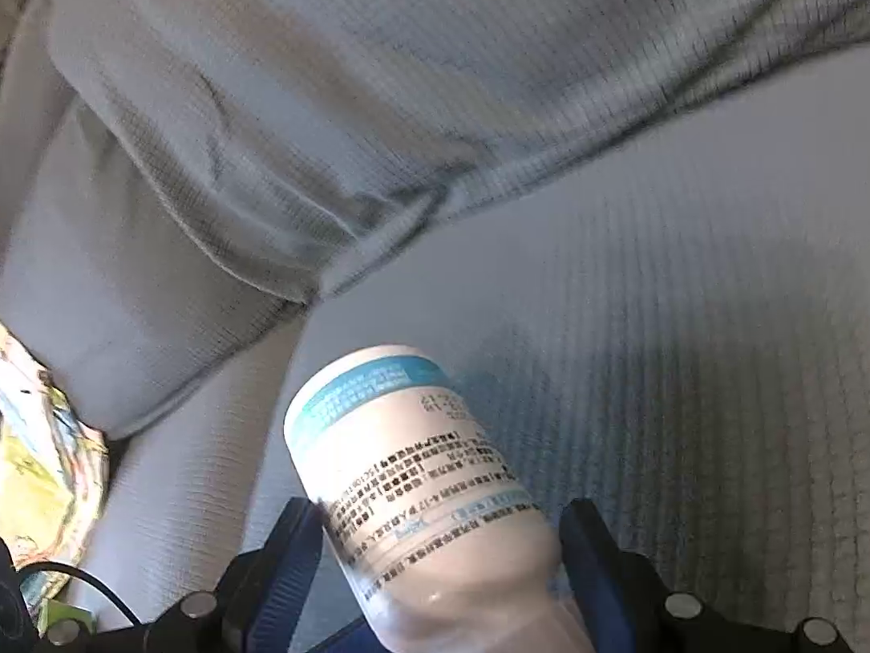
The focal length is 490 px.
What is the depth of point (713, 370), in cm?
14.5
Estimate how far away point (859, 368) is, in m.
0.11
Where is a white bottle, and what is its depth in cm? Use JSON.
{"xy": [445, 549], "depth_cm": 10.2}
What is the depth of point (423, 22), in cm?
17.9
